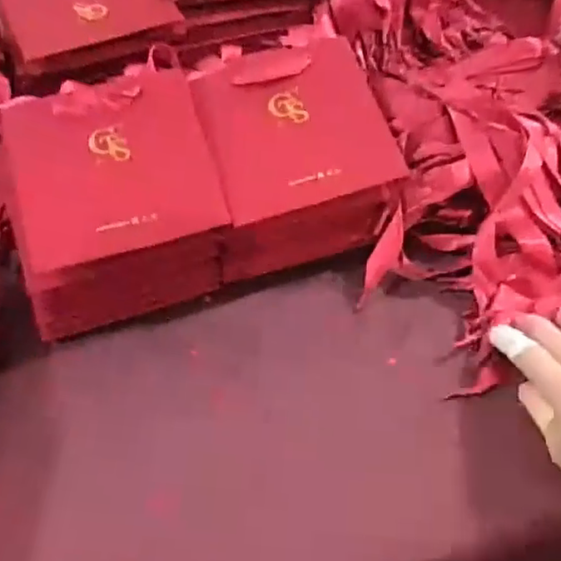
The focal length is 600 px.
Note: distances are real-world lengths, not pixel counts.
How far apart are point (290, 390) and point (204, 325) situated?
83 millimetres

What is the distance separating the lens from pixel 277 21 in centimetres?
55.6

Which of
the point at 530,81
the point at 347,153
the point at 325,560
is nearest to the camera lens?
the point at 325,560

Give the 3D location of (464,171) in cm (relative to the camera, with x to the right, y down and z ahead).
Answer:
(14.6, -8.7, 46.9)

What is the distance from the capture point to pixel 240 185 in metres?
0.443

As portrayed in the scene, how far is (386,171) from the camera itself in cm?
45.2

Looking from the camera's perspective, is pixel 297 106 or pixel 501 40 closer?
pixel 297 106

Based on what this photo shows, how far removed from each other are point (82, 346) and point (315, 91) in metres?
0.272

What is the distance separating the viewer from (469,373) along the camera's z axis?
43.6cm

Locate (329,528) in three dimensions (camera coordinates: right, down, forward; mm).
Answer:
(34, 175, 424)

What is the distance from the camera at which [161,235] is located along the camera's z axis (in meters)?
0.432

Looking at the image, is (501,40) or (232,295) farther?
(501,40)

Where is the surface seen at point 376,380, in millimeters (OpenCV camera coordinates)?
(72, 75, 449)

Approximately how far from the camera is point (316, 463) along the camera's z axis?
0.437 meters

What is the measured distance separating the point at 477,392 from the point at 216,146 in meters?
0.266

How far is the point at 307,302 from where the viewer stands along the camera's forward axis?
1.559 feet

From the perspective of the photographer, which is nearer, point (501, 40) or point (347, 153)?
point (347, 153)

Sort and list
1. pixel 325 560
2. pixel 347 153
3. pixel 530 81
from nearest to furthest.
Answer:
pixel 325 560
pixel 347 153
pixel 530 81

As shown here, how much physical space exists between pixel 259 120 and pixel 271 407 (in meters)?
0.222

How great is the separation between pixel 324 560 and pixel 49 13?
497 millimetres

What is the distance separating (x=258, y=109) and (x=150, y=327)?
0.629 ft

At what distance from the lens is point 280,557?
16.55 inches

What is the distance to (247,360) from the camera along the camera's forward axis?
451 mm
